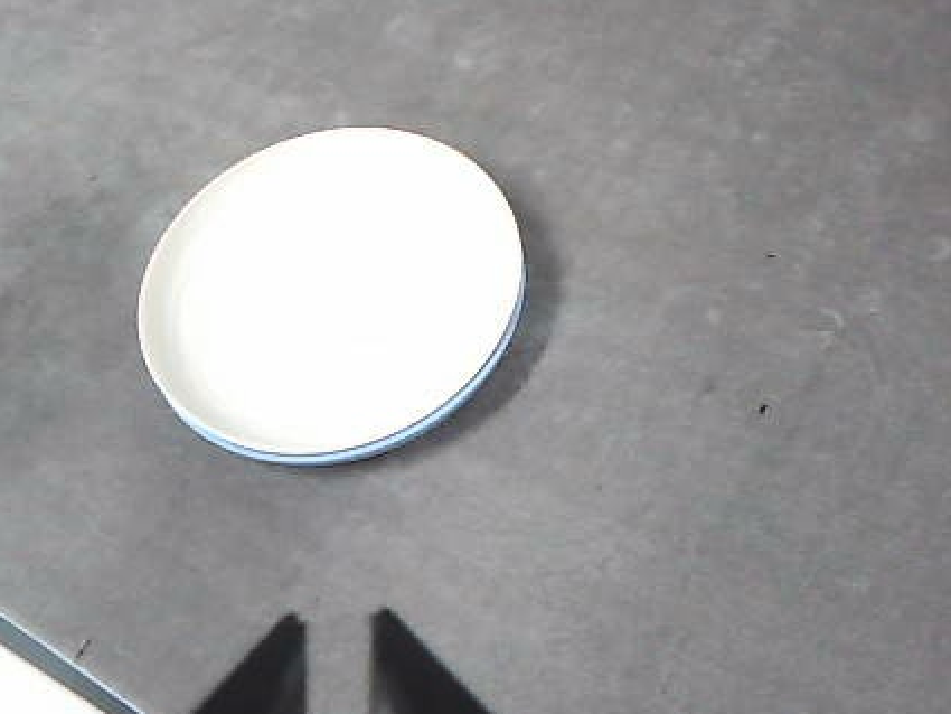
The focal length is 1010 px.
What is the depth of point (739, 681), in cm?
39.1
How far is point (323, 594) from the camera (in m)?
0.456
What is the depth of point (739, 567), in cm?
41.4
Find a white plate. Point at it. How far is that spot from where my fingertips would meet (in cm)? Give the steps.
Where the fingertips would meet: at (341, 646), depth ≈ 12.3 cm
White plate: at (332, 294), depth ≈ 53.6 cm
Ahead = object depth - fingertip depth = 53.6 - 12.3 = 41.3 cm
Right of the fingertips ≈ -0.2 cm
Down from the fingertips ≈ -8.8 cm
Distance = sqrt(ahead^2 + right^2 + down^2) = sqrt(41.3^2 + (-0.2)^2 + (-8.8)^2) = 42.2 cm
